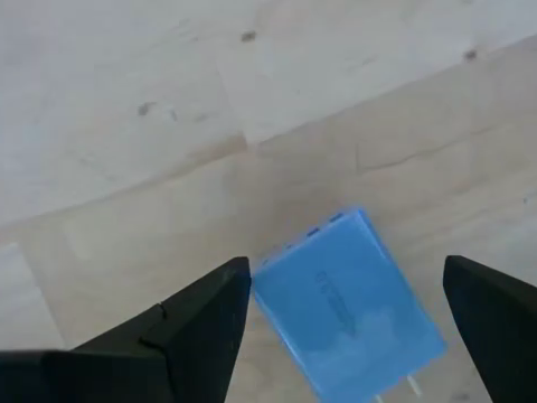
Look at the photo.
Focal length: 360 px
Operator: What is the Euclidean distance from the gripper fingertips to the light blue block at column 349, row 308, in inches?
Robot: 0.5 inches
